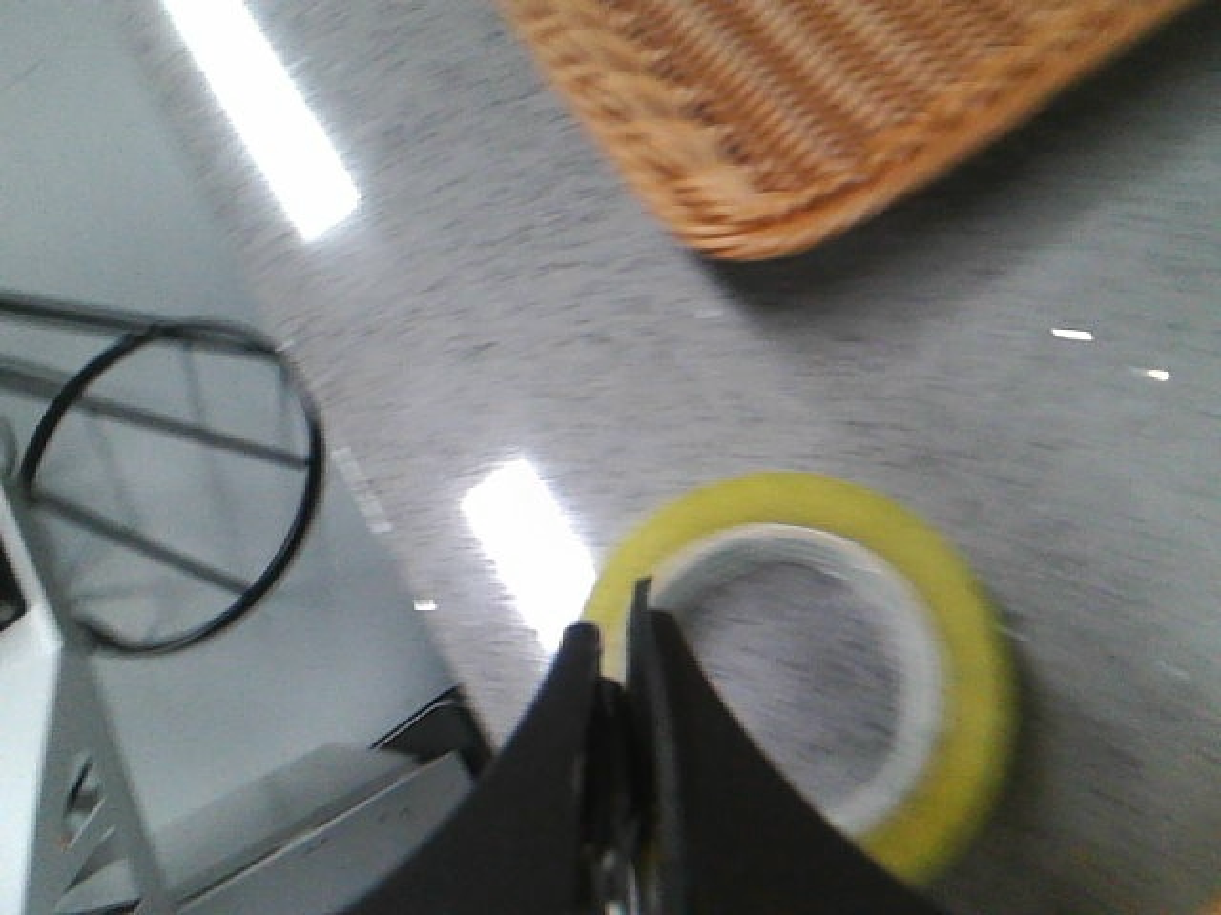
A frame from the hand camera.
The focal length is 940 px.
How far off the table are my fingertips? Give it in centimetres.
The tips are 17.5 cm up.
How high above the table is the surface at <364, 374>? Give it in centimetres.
It's 0.0 cm up.
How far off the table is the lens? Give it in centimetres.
It's 29.4 cm up.
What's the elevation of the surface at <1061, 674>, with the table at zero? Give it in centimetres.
It's 0.0 cm up.
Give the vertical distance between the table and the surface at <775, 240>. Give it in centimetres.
Its height is 6.6 cm.
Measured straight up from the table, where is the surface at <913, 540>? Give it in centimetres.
It's 4.7 cm up.
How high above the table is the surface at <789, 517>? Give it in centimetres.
It's 4.8 cm up.
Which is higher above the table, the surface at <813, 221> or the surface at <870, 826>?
It's the surface at <813, 221>.
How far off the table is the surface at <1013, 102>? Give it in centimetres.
Its height is 6.6 cm.
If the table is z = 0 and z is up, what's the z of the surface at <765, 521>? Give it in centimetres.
It's 4.8 cm up.
